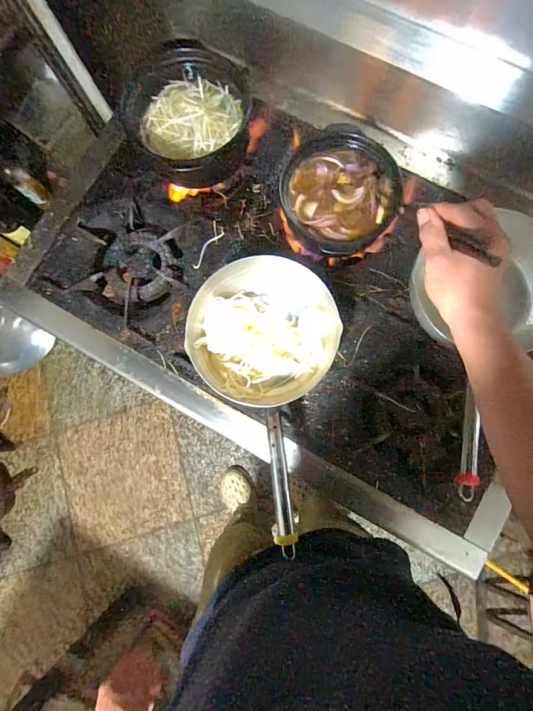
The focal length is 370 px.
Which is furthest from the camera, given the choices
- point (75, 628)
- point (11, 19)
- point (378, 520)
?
point (75, 628)

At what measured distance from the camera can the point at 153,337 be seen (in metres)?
0.684

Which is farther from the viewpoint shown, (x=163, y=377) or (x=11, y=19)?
(x=11, y=19)

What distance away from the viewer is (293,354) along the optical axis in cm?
63.6

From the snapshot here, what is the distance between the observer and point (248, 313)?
633mm

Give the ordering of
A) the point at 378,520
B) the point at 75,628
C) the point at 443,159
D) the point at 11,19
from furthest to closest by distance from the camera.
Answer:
the point at 75,628, the point at 11,19, the point at 443,159, the point at 378,520

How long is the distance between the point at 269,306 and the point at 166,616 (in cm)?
122.7

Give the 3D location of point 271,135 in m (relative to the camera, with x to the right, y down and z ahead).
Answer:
(0.011, -0.405, 0.696)

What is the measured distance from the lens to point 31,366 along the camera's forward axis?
56.97 inches

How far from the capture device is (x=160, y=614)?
1.295 metres

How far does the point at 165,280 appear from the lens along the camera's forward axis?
721 millimetres

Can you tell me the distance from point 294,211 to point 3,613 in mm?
1722

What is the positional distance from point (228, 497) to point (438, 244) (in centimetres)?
114.8

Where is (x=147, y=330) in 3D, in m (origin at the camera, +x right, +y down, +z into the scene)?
(-0.214, -0.046, 0.688)

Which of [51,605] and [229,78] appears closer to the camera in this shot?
[229,78]

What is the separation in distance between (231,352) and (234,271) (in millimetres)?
141

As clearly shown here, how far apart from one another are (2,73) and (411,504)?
152.4 centimetres

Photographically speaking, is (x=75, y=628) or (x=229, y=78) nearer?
(x=229, y=78)

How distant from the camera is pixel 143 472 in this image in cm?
138.6

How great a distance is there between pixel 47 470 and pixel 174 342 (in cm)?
107.1

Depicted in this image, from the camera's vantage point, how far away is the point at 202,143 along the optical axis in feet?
2.176

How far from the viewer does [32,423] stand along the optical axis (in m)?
1.449

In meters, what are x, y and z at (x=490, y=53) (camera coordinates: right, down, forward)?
(0.382, -0.512, 0.627)
